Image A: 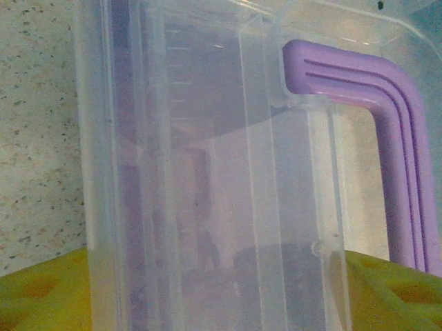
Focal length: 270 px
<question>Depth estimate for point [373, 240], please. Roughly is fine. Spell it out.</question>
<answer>thirty-seven centimetres</answer>
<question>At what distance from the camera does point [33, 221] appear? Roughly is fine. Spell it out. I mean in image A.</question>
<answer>sixteen centimetres</answer>
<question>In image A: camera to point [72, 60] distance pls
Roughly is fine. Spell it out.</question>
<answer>eighteen centimetres</answer>
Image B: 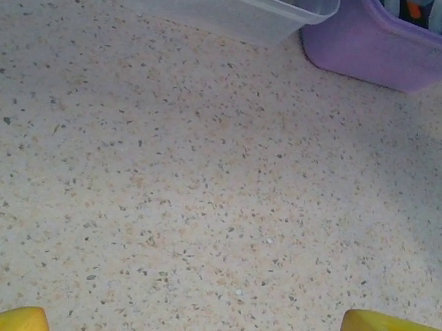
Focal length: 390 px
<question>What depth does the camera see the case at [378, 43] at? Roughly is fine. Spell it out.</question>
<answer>thirty centimetres</answer>
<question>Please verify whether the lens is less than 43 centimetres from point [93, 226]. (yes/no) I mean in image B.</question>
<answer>yes</answer>
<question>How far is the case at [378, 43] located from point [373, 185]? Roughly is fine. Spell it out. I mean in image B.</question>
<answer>eleven centimetres</answer>
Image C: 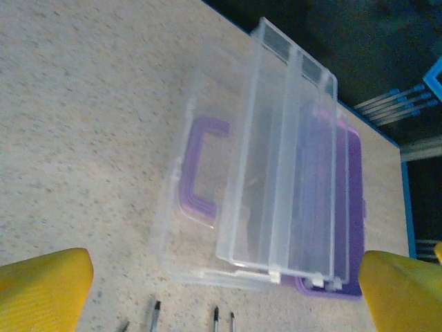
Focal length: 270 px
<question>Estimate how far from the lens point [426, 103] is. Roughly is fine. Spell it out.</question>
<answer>sixty centimetres</answer>
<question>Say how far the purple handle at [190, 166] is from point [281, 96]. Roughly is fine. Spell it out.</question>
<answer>thirteen centimetres</answer>
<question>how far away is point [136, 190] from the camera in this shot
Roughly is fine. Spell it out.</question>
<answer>twenty-nine centimetres</answer>
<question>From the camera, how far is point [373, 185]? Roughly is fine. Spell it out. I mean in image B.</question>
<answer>thirty-two centimetres</answer>
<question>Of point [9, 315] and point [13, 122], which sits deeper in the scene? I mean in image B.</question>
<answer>point [13, 122]</answer>
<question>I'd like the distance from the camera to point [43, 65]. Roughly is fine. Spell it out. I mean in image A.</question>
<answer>seventeen centimetres</answer>
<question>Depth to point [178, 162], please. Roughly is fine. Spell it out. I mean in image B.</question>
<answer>twenty-four centimetres</answer>
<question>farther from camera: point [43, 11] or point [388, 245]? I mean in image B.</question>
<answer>point [388, 245]</answer>
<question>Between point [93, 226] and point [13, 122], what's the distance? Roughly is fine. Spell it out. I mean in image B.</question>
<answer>seven centimetres</answer>
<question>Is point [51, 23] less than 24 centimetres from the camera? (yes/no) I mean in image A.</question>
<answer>yes</answer>
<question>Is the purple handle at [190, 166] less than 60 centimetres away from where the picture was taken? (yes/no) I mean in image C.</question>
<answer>yes</answer>
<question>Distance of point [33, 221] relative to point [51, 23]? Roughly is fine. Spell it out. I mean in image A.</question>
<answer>thirteen centimetres</answer>
